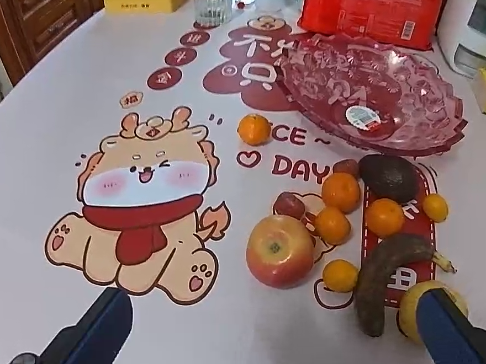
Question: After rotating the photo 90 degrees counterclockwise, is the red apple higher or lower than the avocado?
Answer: lower

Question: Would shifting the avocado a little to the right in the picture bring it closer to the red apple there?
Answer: no

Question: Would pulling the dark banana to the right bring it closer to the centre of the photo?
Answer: no

